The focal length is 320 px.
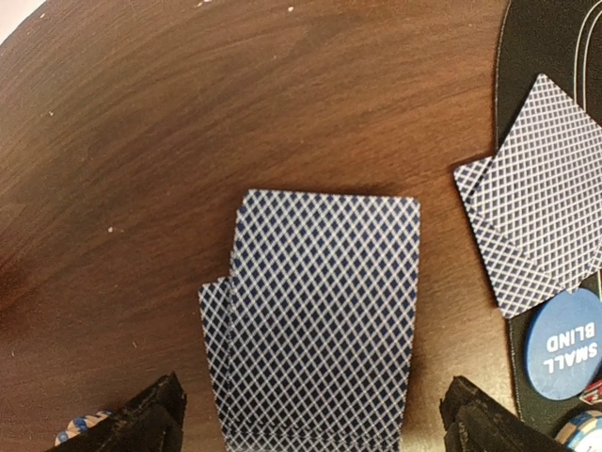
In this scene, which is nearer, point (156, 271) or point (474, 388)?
point (474, 388)

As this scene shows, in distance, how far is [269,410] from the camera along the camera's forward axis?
101 mm

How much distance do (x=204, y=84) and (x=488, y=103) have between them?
0.438ft

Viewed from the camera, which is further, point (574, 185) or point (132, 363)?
point (132, 363)

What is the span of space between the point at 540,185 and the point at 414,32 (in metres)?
0.092

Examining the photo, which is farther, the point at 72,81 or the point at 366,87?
the point at 72,81

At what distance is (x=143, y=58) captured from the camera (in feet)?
0.478

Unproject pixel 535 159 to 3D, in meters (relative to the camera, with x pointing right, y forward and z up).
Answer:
(0.096, 0.109, 0.032)

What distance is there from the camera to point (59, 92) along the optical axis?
15.5 centimetres

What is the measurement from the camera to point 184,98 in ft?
0.450

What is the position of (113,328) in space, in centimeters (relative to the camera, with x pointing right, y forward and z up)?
(-9.4, 12.8, -4.5)

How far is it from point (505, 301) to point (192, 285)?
12.6 centimetres

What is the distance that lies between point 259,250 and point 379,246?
0.134 ft

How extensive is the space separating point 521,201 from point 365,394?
9.5 centimetres

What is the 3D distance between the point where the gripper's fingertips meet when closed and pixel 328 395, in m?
0.007

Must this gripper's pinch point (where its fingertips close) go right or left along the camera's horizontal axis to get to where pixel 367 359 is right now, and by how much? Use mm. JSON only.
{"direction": "right", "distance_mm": 18}

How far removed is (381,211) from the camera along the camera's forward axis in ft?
0.346

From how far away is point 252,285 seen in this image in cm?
10.6

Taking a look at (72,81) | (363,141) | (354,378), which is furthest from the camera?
(72,81)

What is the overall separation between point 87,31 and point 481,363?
12.21 inches

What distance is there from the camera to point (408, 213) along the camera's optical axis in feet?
0.340

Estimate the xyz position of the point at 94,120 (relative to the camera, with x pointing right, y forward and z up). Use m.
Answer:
(-0.123, 0.145, 0.066)

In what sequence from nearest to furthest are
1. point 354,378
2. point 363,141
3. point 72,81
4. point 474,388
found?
1. point 474,388
2. point 354,378
3. point 363,141
4. point 72,81

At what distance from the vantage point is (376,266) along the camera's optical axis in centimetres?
10.2

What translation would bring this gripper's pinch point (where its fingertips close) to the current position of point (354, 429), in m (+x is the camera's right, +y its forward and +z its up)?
(0.014, 0.002, -0.014)

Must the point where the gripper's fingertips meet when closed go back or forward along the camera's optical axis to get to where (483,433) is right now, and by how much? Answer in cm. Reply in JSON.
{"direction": "back", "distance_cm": 2.8}

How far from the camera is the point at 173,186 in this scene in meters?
0.132
